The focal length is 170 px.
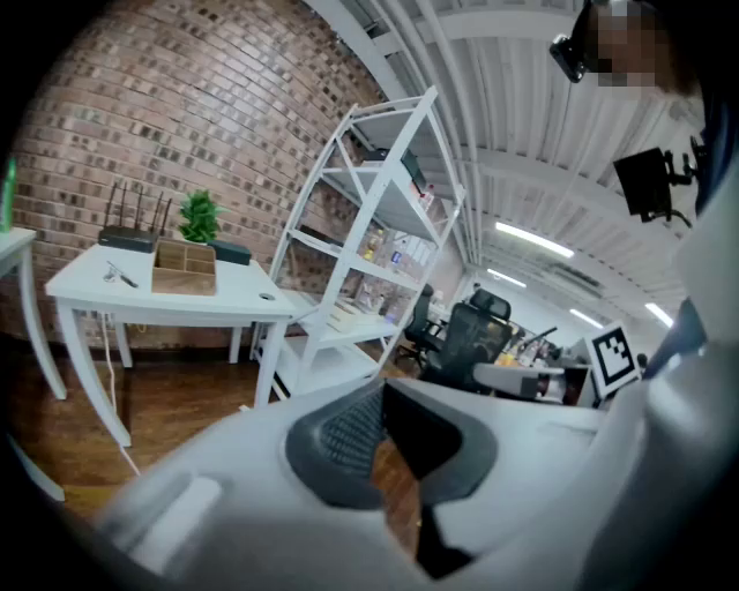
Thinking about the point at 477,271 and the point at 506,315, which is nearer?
the point at 506,315

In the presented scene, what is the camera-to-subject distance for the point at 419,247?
237.2 centimetres

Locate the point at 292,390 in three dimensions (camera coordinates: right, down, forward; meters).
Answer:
(-0.455, 0.532, 0.821)

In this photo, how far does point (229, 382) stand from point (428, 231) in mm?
1662

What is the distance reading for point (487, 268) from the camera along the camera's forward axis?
4.813m

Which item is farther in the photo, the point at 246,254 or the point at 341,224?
the point at 341,224

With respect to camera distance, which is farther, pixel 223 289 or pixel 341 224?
pixel 341 224

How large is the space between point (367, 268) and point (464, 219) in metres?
3.086

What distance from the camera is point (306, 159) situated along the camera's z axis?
33.95 inches

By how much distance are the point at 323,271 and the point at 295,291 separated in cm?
29.9

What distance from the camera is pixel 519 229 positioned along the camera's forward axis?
2120 millimetres

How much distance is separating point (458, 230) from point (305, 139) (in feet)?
11.502

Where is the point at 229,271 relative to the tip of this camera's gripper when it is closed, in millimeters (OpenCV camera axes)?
(-634, -144, 499)

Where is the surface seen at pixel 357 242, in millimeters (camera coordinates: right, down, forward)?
(-76, -200, 674)

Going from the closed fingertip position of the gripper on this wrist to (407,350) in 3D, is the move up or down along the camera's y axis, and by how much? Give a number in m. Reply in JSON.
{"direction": "down", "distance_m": 0.738}

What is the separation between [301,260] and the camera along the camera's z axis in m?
1.176

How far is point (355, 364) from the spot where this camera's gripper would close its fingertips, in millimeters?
1391

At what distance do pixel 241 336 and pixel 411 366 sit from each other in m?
1.927

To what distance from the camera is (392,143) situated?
3.185 ft

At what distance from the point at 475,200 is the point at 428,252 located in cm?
121.7

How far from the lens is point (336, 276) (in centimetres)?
67.9

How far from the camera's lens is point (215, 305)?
391 mm

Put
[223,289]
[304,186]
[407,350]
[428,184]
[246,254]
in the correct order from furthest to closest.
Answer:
[407,350]
[428,184]
[304,186]
[246,254]
[223,289]

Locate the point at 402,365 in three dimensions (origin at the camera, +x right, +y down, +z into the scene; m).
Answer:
(0.327, 0.916, 2.097)

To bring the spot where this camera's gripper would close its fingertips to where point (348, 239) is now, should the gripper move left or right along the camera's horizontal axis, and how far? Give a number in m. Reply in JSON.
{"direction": "left", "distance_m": 0.121}

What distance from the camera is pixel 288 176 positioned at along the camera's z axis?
32.99 inches

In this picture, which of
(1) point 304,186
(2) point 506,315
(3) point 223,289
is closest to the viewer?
(3) point 223,289
